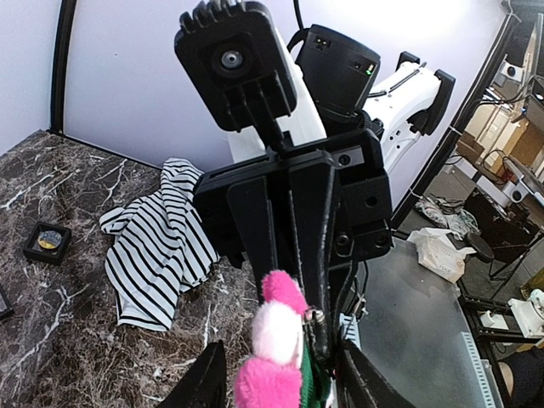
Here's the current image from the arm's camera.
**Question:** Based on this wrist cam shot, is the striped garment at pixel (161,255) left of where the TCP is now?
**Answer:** yes

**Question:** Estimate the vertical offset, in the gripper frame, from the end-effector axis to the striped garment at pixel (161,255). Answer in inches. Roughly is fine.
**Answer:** 7 in down

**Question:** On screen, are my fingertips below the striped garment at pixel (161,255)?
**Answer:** yes

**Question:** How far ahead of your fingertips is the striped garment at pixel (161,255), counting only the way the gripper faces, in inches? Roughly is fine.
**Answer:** 12 in

